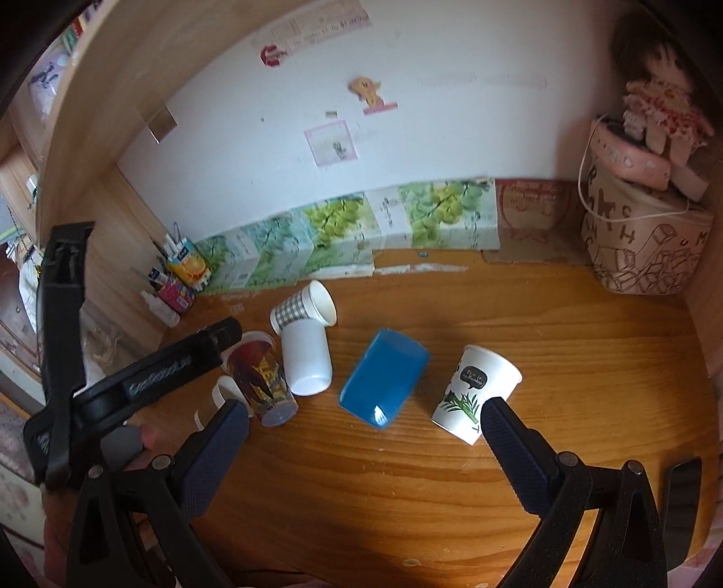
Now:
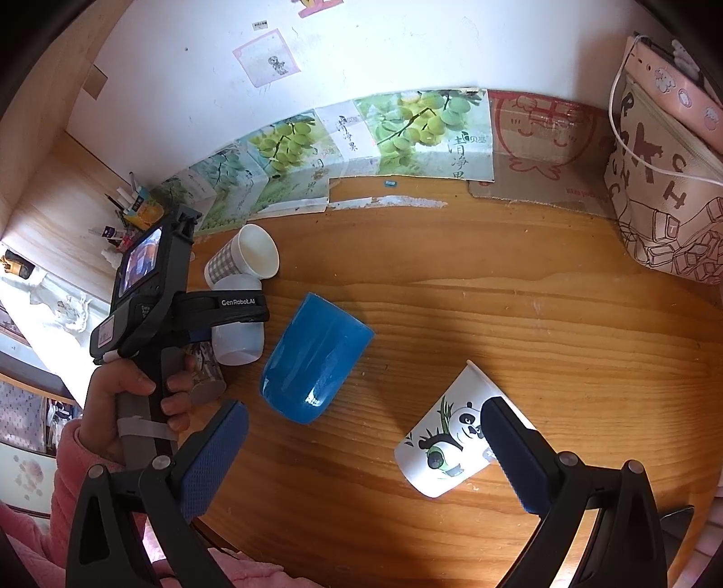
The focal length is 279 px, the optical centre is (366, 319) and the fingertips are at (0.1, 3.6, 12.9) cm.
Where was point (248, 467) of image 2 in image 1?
[313, 482]
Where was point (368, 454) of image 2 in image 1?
[429, 452]
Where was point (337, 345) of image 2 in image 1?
[406, 365]
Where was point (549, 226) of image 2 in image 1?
[543, 276]
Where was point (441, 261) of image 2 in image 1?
[468, 308]
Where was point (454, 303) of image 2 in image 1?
[481, 336]
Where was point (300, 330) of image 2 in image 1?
[377, 355]
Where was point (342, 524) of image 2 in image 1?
[409, 518]
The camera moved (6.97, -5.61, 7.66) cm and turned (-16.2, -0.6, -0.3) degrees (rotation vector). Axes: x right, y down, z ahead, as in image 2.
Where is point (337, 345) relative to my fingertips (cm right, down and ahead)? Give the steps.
Match in image 1: (406, 365)
Lens distortion: small
With the camera's turn undone = (406, 365) rotated by (16.2, 0.6, 0.3) degrees = (409, 286)
Shift in x = 409 − 337 = 72 px
Pixels from centre = 409 − 366 = 43 px
Depth = (focal length × move right − pixels from centre × move ahead) ÷ shift = (279 × 6.97 − 43 × 7.66) ÷ 72 = (1944.63 − 329.38) ÷ 72 = 1615.25 ÷ 72 = 22.4 cm
Right of the camera = (x − centre x) × depth ÷ focal length = (337 − 366) × 22.4 ÷ 279 = -2.3 cm
Down from the camera = (y − centre y) × depth ÷ focal length = (345 − 319) × 22.4 ÷ 279 = 2.1 cm
Offset = (right, down, depth) − fingertips = (-2.3, 2.1, 22.4) − (0.1, 3.6, 12.9) = (-2.4, -1.5, 9.5) cm
If I closed now, would that point be between the fingertips? no
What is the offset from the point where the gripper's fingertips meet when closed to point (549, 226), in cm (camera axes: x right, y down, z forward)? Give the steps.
Match in image 1: (543, 276)
Lens distortion: too large to triangulate
Estimated depth ≈ 23.6 cm
Right of the camera ≈ 19.4 cm
Down from the camera ≈ -9.8 cm
Offset = (right, down, depth) − fingertips = (19.4, -9.8, 23.6) − (0.1, 3.6, 12.9) = (19.3, -13.4, 10.7) cm
If I closed now, would that point be between the fingertips? no
